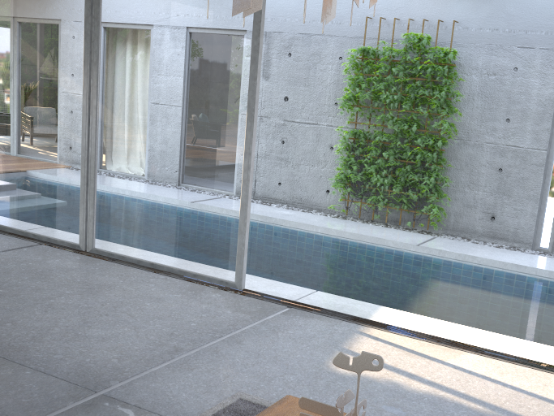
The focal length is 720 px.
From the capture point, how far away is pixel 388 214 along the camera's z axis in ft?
32.1

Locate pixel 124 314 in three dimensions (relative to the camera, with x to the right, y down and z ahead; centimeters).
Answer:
(-114, 79, 542)

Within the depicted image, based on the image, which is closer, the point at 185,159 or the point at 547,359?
the point at 547,359

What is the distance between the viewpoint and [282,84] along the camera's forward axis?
10.6m

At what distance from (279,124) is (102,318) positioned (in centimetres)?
588

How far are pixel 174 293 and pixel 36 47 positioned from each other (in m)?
2.95

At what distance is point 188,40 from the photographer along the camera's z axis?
6253 millimetres

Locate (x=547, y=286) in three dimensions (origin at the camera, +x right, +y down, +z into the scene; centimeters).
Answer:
(287, 83, 749)

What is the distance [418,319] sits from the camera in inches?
229

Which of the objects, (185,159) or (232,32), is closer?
(232,32)

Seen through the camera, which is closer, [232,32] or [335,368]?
[335,368]

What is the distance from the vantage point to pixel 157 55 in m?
6.44

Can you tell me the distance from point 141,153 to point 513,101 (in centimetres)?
481

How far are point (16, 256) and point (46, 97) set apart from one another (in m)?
1.58

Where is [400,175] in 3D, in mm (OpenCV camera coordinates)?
(1660, -442, 9637)

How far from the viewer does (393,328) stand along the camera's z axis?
553cm

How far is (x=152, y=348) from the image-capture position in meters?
4.77

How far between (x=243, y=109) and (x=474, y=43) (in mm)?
4288

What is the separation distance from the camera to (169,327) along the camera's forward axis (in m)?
5.19

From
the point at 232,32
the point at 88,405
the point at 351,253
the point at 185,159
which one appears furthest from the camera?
the point at 351,253

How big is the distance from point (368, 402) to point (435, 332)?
1535 mm

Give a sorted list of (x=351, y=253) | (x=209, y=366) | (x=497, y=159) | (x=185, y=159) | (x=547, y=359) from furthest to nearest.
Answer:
(x=497, y=159) → (x=351, y=253) → (x=185, y=159) → (x=547, y=359) → (x=209, y=366)

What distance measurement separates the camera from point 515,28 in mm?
8790
